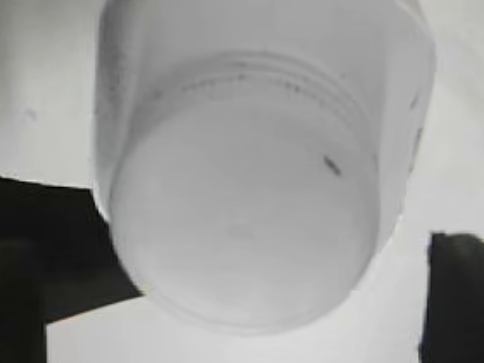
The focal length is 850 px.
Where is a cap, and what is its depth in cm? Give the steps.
Pixel: (242, 215)
Endpoints: (231, 331), (258, 67)
Span in the image = √((258 - 231)² + (331 - 67)²) = 265 px
True span ≈ 4.0 cm
Depth = focal length × true span / span in the image = 850 × 4.0 / 265 = 12.8 cm
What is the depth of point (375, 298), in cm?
27.1
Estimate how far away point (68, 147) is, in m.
0.26
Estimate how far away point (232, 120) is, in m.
0.11
